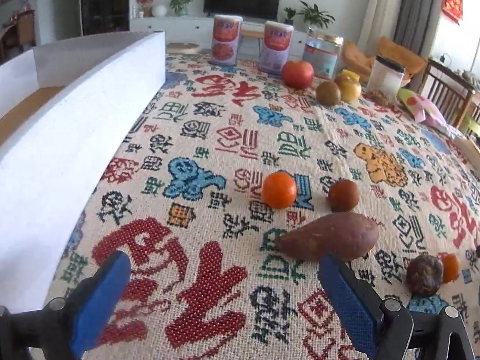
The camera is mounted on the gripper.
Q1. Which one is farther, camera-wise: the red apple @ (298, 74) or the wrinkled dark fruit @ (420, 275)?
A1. The red apple is farther.

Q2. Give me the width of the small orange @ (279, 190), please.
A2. Maybe 0.031 m.

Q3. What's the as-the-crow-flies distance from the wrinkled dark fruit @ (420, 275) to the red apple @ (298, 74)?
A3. Straight line: 0.406 m.

